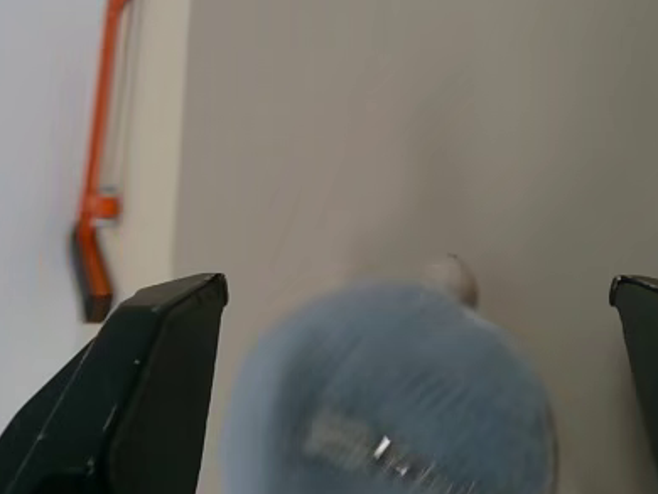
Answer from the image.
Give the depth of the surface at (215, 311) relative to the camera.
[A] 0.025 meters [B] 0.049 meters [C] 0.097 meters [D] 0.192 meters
[C]
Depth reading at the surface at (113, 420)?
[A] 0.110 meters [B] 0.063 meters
[B]
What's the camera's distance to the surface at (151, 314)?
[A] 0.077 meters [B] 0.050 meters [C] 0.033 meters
[A]
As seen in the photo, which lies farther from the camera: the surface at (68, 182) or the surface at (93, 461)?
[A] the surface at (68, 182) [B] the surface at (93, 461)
[A]
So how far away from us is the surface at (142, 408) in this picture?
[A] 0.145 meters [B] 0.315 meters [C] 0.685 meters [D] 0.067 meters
[D]
